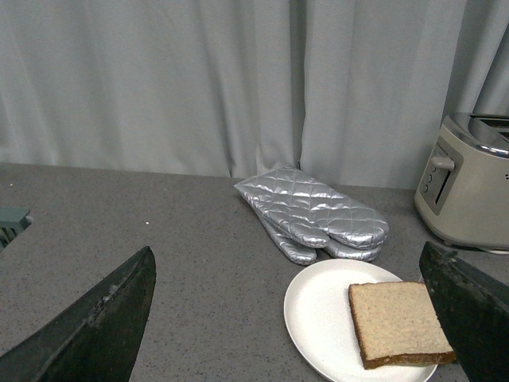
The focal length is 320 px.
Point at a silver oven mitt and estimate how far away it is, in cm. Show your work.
Pixel: (299, 210)
Edge pixels: (237, 184), (374, 257)
Span in pixels = √((374 - 237)² + (257 - 184)²) = 155 px
True span ≈ 27.5 cm
Distance from the camera = focal length × true span / span in pixels = 320 × 27.5 / 155 = 56.8 cm
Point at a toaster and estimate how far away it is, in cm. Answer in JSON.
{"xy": [462, 194], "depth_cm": 48.2}
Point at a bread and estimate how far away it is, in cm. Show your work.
Pixel: (398, 330)
Edge pixels: (398, 281), (404, 364)
Span in pixels = √((404 - 398)² + (364 - 281)²) = 83 px
True span ≈ 10.7 cm
Distance from the camera = focal length × true span / span in pixels = 320 × 10.7 / 83 = 41.3 cm
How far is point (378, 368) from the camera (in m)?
0.361
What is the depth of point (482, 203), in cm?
47.5
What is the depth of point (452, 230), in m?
0.513
